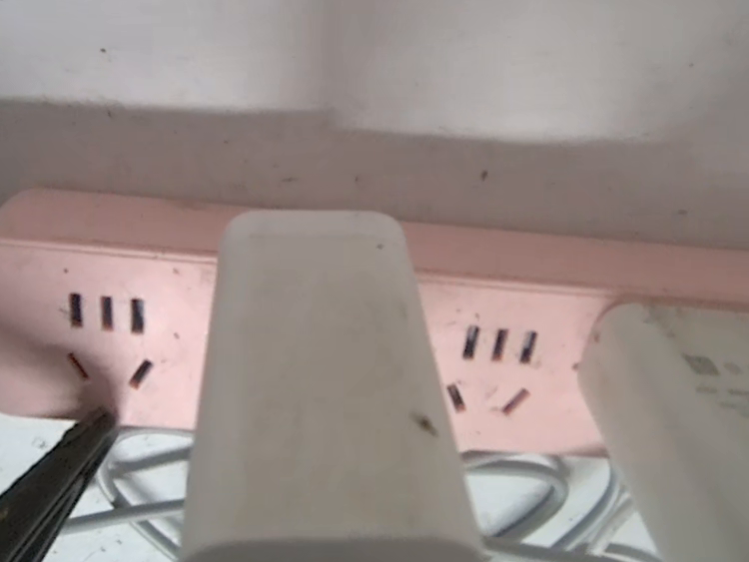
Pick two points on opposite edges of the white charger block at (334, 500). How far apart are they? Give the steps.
Physical span ~ 2.9 cm
Edge pixels: (186, 499), (469, 502)
Apparent span = sqrt((469 - 186)**2 + (502 - 499)**2) = 283 px
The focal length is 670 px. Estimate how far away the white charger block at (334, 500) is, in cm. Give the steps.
Depth = focal length * physical span / apparent span = 670 * 2.9 / 283 = 6.9 cm
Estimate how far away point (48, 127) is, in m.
0.148
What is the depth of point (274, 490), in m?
0.068
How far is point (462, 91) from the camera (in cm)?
14.3
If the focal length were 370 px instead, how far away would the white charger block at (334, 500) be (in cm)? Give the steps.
Depth = focal length * physical span / apparent span = 370 * 2.9 / 283 = 3.8 cm
